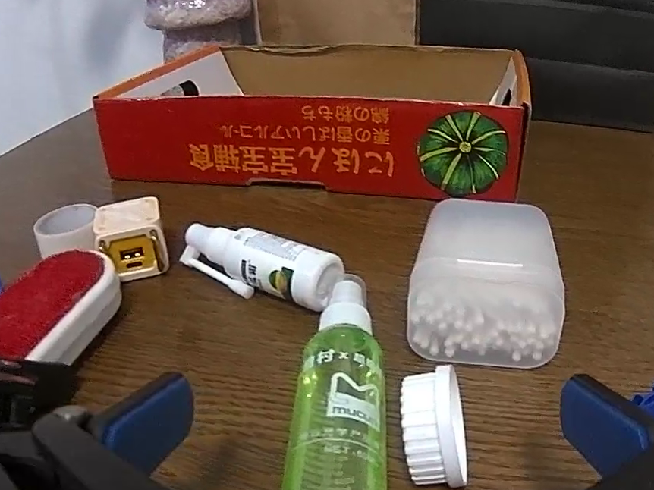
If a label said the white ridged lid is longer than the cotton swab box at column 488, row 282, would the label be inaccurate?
Yes.
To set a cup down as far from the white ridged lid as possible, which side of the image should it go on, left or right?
Left.
